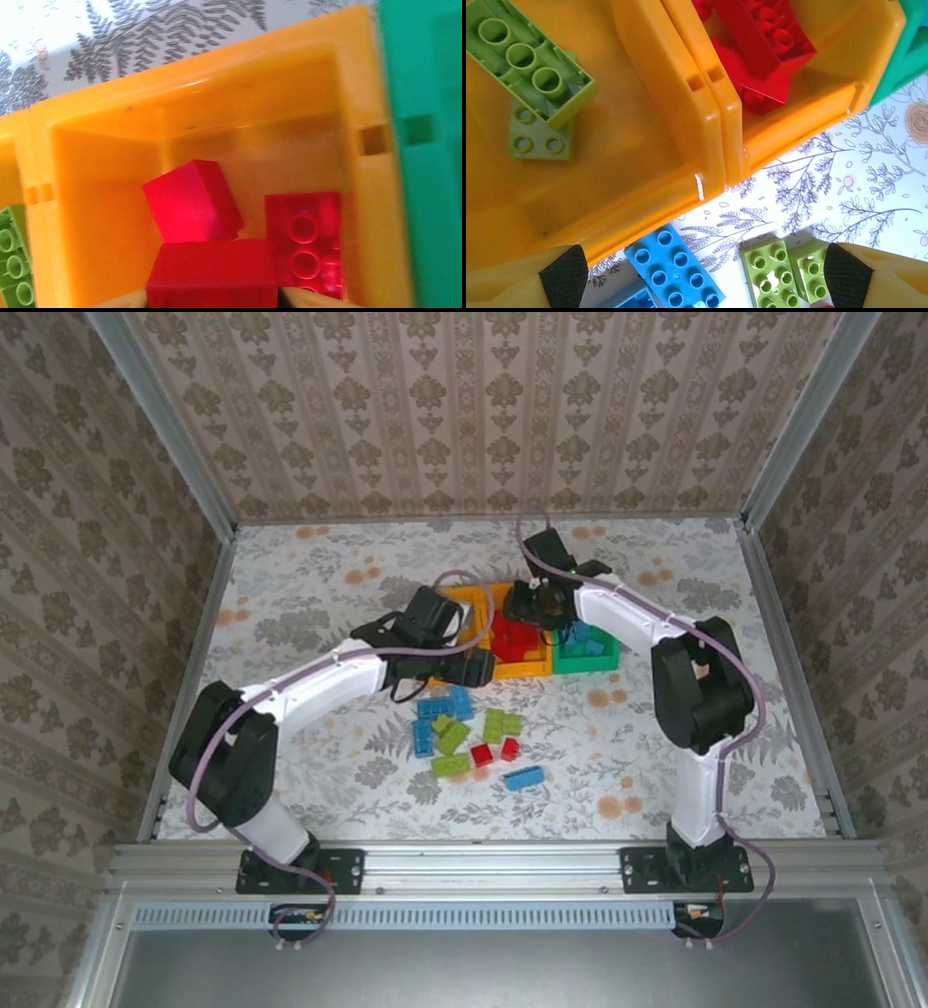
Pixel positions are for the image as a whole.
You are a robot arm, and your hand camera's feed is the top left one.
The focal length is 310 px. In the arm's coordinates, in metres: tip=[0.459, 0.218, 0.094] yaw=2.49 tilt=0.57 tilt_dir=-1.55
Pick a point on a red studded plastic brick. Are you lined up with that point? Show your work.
Red studded plastic brick: at (212, 300)
Spot straight below the gripper: (218, 302)
Gap right in the picture ≈ 0.004 m
Gap up in the picture ≈ 0.007 m
Picture right, in the arm's axes = (cos(yaw), sin(yaw)) = (cos(2.49), sin(2.49)) = (-0.795, 0.606)
Picture up, in the arm's axes = (-sin(yaw), cos(yaw)) = (-0.606, -0.795)
Move = gap right × picture right + gap up × picture up = 0.004 × (-0.795, 0.606) + 0.007 × (-0.606, -0.795) = (-0.007, -0.003) m
Goal = tip + move = (0.459, 0.218) + (-0.007, -0.003) = (0.452, 0.215) m
Length of the move = √((-0.007)² + (-0.003)²) = 0.008 m
Lined up (within 0.02 m)? 0.008 < 0.02, so yes
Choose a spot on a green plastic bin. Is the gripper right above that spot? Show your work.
Green plastic bin: at (423, 156)
Spot straight below the gripper: (218, 302)
Gap right in the picture ≈ 0.053 m
Gap up in the picture ≈ 0.041 m
Picture right, in the arm's axes = (cos(yaw), sin(yaw)) = (cos(2.49), sin(2.49)) = (-0.795, 0.606)
Picture up, in the arm's axes = (-sin(yaw), cos(yaw)) = (-0.606, -0.795)
Move = gap right × picture right + gap up × picture up = 0.053 × (-0.795, 0.606) + 0.041 × (-0.606, -0.795) = (-0.067, 0.000) m
Goal = tip + move = (0.459, 0.218) + (-0.067, 0.000) = (0.392, 0.218) m
Length of the move = √((-0.067)² + 0.000²) = 0.067 m
Lined up (within 0.02 m)? 0.067 ≥ 0.02, so no
